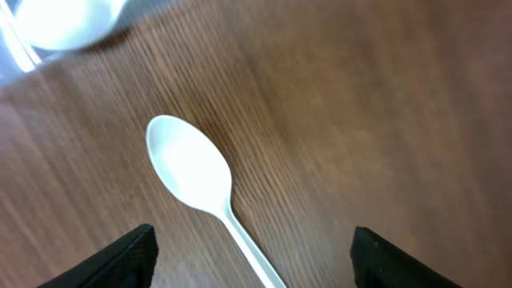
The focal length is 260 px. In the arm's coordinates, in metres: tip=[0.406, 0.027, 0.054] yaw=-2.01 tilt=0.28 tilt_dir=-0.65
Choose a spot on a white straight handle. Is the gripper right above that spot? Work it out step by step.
White straight handle: pixel (262, 266)
Going straight down, the gripper lands at: (247, 183)
Gap right in the picture ~ 0.009 m
Gap up in the picture ~ -0.053 m
Picture right, in the arm's axes = (cos(yaw), sin(yaw)) = (cos(-2.01), sin(-2.01)) = (-0.425, -0.905)
Picture up, in the arm's axes = (-sin(yaw), cos(yaw)) = (0.905, -0.425)
Move = gap right * picture right + gap up * picture up = 0.009 * (-0.425, -0.905) + (-0.053) * (0.905, -0.425) = (-0.052, 0.014) m
Goal = tip + move = (0.406, 0.027) + (-0.052, 0.014) = (0.354, 0.041) m
Distance to move = sqrt((-0.052)**2 + 0.014**2) = 0.054 m
Lined up (within 0.02 m)? 0.054 >= 0.02, so no
